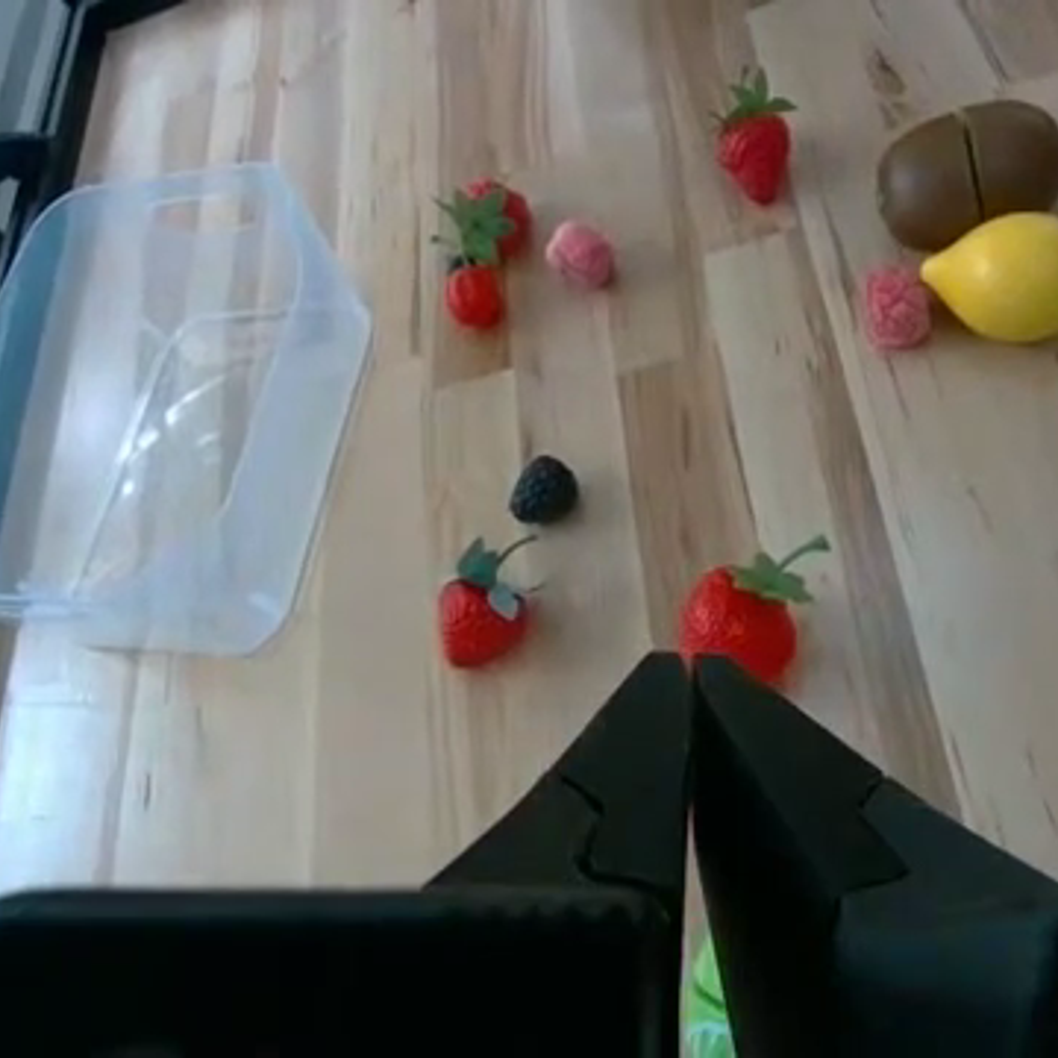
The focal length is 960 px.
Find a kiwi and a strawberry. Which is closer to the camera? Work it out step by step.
Kiwi: pixel (971, 171), depth ≈ 32.8 cm
Strawberry: pixel (756, 133), depth ≈ 38.1 cm
Comparison: 32.8 < 38.1
Answer: kiwi
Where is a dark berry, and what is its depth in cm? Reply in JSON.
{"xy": [545, 495], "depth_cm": 35.0}
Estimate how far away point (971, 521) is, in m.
0.312
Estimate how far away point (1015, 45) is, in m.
0.392
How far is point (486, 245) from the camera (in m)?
0.418
